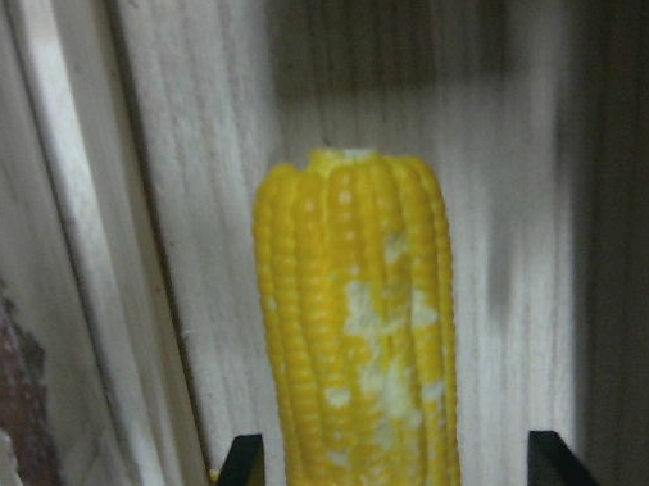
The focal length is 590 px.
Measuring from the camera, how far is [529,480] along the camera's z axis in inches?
5.86

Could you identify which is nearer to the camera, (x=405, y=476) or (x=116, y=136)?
(x=405, y=476)

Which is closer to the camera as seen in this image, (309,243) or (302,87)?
(309,243)

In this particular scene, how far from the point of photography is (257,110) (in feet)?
0.56

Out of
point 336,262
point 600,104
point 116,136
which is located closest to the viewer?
point 336,262

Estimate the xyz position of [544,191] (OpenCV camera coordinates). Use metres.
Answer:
(0.068, -0.016, 0.182)

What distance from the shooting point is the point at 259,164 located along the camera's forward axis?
6.90 inches

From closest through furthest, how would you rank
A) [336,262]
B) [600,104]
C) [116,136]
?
[336,262]
[116,136]
[600,104]

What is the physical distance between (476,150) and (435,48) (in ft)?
0.11

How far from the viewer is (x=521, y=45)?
169 millimetres

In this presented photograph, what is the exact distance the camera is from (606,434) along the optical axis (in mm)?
210

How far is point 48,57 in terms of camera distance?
12.8cm

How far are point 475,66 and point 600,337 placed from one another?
0.332 ft

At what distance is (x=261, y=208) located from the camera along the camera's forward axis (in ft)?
0.43

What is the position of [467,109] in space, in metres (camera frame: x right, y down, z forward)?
(0.042, -0.039, 0.174)

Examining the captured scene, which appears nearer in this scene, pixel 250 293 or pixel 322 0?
pixel 322 0

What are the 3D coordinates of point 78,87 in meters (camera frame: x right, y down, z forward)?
(-0.054, -0.034, 0.134)

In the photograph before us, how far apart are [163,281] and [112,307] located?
39mm

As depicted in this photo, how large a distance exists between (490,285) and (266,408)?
0.09 m

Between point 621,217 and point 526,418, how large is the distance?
7.7cm

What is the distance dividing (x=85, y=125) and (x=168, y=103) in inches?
1.45

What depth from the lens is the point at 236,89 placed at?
0.553 ft

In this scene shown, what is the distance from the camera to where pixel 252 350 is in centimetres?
19.4
